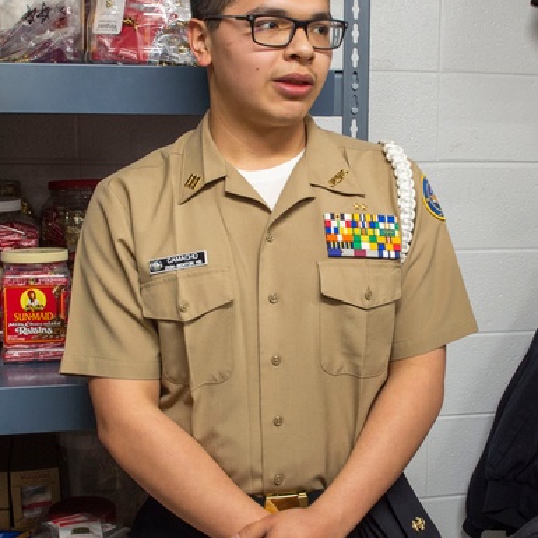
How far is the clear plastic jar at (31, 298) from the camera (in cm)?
184.6
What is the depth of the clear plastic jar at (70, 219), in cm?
202.7
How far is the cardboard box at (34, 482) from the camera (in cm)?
202.1
